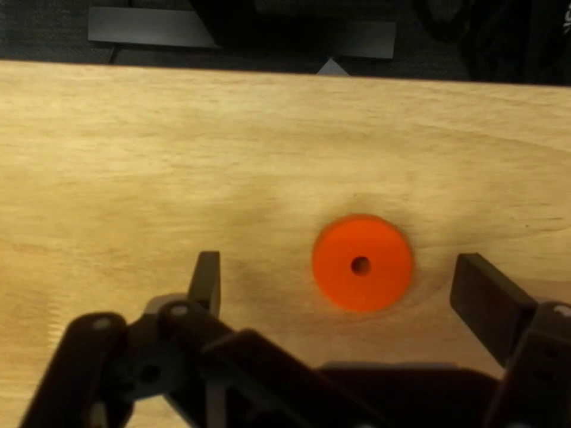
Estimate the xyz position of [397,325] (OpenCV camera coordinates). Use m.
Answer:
(0.045, 0.045, 0.180)

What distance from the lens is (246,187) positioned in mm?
173

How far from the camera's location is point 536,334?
10.1 centimetres

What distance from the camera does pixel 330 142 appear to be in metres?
0.17

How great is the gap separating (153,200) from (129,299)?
0.146 ft

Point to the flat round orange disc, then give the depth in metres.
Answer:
(361, 286), 0.167 metres

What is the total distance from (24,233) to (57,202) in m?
0.02

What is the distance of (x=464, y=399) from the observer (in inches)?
3.50

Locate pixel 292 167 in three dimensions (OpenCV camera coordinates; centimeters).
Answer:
(0.2, -1.8, 17.1)

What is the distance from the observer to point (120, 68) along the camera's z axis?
16.8cm

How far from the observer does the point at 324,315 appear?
180 mm

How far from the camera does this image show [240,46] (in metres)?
0.86

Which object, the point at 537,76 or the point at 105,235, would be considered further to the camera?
the point at 537,76

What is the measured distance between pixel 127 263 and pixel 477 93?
0.497 ft

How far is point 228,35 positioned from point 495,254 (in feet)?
2.41

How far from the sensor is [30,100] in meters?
0.17

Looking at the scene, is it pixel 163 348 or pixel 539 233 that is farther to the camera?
pixel 539 233

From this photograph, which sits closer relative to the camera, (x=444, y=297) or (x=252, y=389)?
(x=252, y=389)

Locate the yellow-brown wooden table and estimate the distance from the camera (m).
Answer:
[68, 179], 0.174 m
